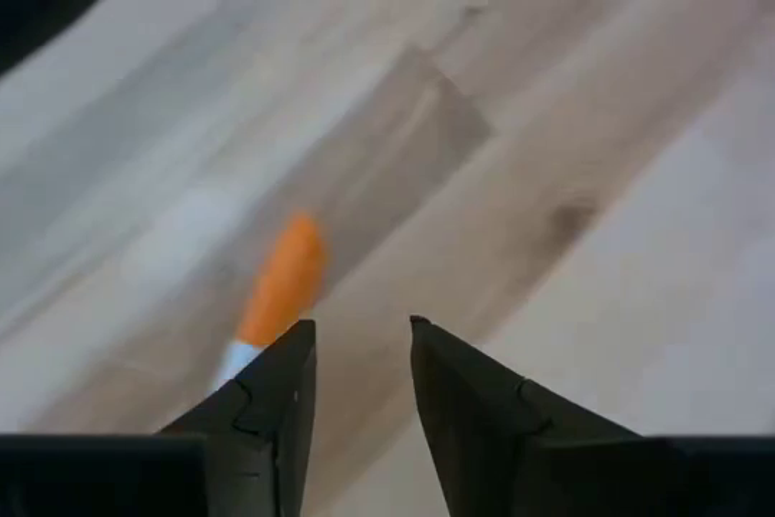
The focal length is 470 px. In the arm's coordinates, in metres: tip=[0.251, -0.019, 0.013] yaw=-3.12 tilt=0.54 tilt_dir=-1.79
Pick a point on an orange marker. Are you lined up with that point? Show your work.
Orange marker: at (282, 283)
Where the gripper would land: (346, 344)
Error right in the image ~ -0.019 m
Error up in the image ~ 0.017 m
Image right, in the arm's axes = (cos(yaw), sin(yaw)) = (cos(-3.12), sin(-3.12)) = (-1.000, -0.022)
Image up, in the arm's axes = (-sin(yaw), cos(yaw)) = (0.022, -1.000)
Move = error right * image right + error up * image up = -0.019 * (-1.000, -0.022) + 0.017 * (0.022, -1.000) = (0.019, -0.017) m
New position = tip + move = (0.251, -0.019) + (0.019, -0.017) = (0.270, -0.036) m
Distance to move = sqrt(0.019**2 + (-0.017)**2) = 0.025 m
Lined up (within 0.02 m)? 0.025 >= 0.02, so no
